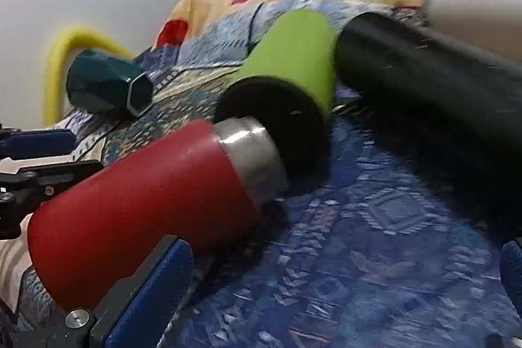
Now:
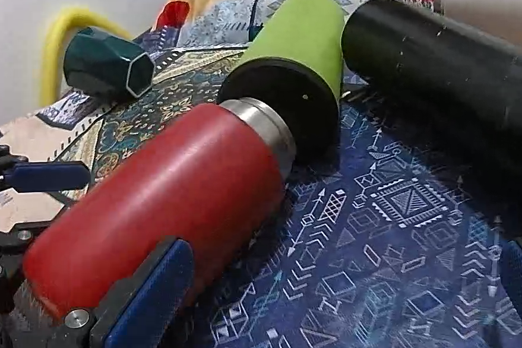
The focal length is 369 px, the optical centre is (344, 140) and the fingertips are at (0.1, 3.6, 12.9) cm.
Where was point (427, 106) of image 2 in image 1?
[414, 117]
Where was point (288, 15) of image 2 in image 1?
[280, 32]
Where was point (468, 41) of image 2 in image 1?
[453, 53]
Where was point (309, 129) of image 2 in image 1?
[296, 144]
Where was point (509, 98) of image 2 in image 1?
[493, 106]
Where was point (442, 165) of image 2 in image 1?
[429, 174]
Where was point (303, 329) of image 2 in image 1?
[293, 331]
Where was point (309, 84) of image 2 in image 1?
[297, 100]
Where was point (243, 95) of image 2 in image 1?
[235, 113]
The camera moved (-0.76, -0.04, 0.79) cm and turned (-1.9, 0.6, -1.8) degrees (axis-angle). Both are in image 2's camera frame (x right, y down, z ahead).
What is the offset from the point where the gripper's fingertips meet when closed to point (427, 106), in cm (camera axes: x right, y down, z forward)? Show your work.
Match in image 1: (414, 117)
Lens distortion: too large to triangulate
Depth ~ 17.9 cm
Right of the camera = (x - centre x) * depth / focal length = (427 - 344) * 17.9 / 369 = 4.0 cm
Down from the camera = (y - centre y) * depth / focal length = (106 - 140) * 17.9 / 369 = -1.6 cm
From the fingertips = (right, down, depth) - fingertips = (4.0, -1.6, 17.9) - (0.1, 3.6, 12.9) = (3.9, -5.2, 5.0) cm
Would the fingertips close on that exact spot? no
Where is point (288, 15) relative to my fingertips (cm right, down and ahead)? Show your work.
Match in image 1: (280, 32)
Lens distortion: small
With the camera's turn undone = (280, 32) rotated by (1.9, -0.6, 1.8) degrees = (279, 16)
Disparity in x = 279 - 288 = -9 px, too small to triangulate
Depth ~ 23.9 cm
Right of the camera ~ -3.8 cm
Down from the camera ~ -8.5 cm
From the fingertips = (right, down, depth) - fingertips = (-3.8, -8.5, 23.9) - (0.1, 3.6, 12.9) = (-3.9, -12.1, 11.0) cm
Would the fingertips close on that exact spot? no
